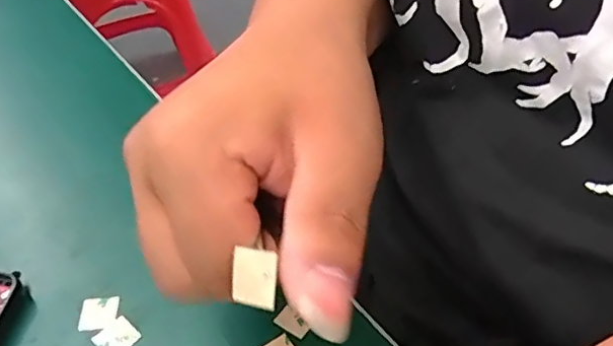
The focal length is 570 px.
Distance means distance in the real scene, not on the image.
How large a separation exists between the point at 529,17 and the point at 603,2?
0.032m

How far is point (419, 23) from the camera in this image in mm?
271

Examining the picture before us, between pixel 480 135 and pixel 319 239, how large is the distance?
13.8 cm

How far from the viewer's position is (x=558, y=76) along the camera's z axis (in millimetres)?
227

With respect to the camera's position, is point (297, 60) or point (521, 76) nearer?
point (297, 60)

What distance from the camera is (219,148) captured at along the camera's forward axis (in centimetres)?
17.5

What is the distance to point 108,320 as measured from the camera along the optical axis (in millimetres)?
259

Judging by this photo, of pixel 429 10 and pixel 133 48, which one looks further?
pixel 133 48

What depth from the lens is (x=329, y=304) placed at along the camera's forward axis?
14.8cm

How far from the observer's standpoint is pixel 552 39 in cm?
21.6

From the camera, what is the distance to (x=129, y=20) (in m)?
1.606

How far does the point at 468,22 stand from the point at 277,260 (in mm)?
148

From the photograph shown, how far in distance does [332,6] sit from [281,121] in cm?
6.4

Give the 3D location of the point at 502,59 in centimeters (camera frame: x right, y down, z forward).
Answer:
(8.5, -4.9, 24.3)

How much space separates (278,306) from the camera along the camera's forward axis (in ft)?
0.520

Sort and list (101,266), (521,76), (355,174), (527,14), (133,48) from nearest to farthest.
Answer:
(355,174) → (527,14) → (521,76) → (101,266) → (133,48)

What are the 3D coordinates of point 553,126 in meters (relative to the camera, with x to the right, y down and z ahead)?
(0.107, -0.020, 0.242)

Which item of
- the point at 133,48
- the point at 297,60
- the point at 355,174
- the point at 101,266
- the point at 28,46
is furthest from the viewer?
the point at 133,48

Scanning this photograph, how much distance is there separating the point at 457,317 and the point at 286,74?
202mm

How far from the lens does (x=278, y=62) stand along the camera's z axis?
0.190 meters

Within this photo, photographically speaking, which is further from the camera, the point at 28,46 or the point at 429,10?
the point at 28,46

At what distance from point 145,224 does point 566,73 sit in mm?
169

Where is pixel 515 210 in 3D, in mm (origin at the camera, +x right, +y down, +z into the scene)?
(94, 17, 252)
